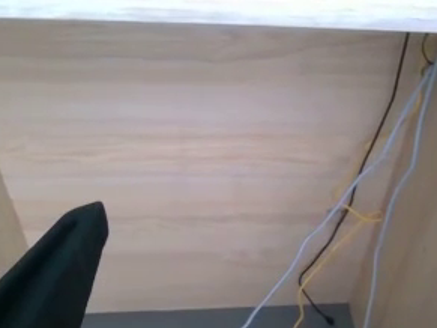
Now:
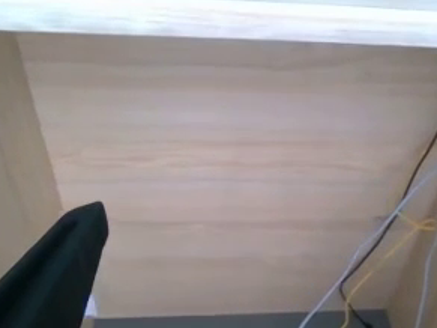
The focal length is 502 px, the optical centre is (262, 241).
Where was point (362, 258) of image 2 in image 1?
[319, 251]
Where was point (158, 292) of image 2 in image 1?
[116, 286]
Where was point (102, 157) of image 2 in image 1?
[47, 150]
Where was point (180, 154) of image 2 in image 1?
[125, 147]
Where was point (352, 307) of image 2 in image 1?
[312, 301]
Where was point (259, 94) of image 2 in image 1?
[197, 86]
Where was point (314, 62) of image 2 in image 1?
[250, 54]
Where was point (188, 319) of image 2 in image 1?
[148, 314]
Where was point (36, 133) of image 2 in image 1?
out of view
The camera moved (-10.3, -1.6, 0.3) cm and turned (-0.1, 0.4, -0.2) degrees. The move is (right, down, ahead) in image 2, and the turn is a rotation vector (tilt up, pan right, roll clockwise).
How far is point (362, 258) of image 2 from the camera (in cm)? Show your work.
In image 1: (319, 251)
Lens distortion: small
Corrected for the turn = (319, 251) rotated by (0.1, -0.4, 0.2) degrees = (315, 250)
Parallax in x = 315 - 362 = -47 px
Pixels from centre = 315 - 262 = 53 px
Depth = (focal length * move right - pixels from centre * move ahead) / parallax = (502 * (-10.3) - 53 * 0.3) / (-47) = (-5170.6 - 15.9) / (-47) = -5186.5 / (-47) = 110.4 cm
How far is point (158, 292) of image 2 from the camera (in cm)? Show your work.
In image 1: (116, 286)
Lens distortion: small
Corrected for the turn = (116, 286) rotated by (0.1, -0.4, 0.2) degrees = (112, 285)
Parallax in x = 112 - 158 = -46 px
Pixels from centre = 112 - 262 = -150 px
Depth = (focal length * move right - pixels from centre * move ahead) / parallax = (502 * (-10.3) - (-150) * 0.3) / (-46) = (-5170.6 - (-45)) / (-46) = -5125.6 / (-46) = 111.4 cm
